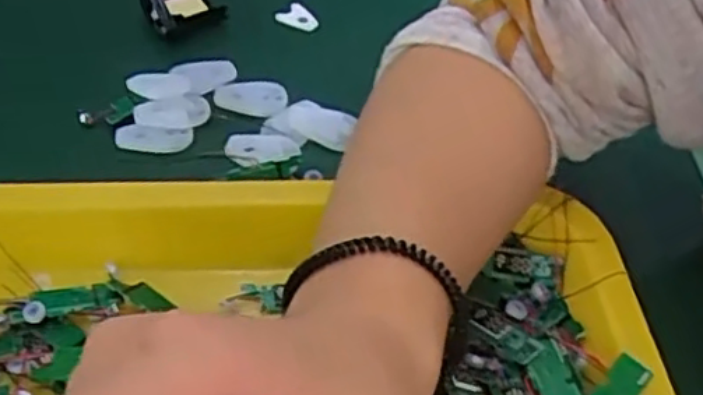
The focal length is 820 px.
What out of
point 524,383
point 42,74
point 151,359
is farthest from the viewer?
point 42,74

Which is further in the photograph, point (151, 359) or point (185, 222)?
point (185, 222)

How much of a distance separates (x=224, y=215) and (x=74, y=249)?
0.202 feet

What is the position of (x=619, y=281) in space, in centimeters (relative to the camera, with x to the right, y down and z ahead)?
(9.6, 3.0, 30.4)

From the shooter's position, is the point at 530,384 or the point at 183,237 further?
the point at 183,237

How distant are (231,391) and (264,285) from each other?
0.187 metres

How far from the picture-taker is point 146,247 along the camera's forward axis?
329 millimetres

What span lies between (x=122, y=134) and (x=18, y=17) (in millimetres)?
230

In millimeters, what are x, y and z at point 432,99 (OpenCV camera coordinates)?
(28, -34, 287)

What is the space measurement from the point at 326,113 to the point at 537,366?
16.5 cm

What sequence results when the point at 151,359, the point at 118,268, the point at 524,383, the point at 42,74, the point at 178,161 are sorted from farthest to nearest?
the point at 42,74, the point at 178,161, the point at 118,268, the point at 524,383, the point at 151,359

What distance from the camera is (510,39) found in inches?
11.90

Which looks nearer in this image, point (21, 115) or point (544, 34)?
point (544, 34)

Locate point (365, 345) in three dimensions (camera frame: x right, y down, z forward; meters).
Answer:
(0.003, 0.033, 0.187)

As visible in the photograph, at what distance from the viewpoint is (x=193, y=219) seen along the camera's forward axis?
328 mm

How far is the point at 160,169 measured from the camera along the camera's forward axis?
378 millimetres

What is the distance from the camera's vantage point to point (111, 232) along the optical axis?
12.74 inches

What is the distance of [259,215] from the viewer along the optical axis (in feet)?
1.081

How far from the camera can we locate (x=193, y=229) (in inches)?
12.95

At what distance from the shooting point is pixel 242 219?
0.329 meters

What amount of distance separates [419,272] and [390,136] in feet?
0.242

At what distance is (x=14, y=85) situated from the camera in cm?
60.6

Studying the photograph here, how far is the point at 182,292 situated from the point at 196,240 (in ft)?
0.076
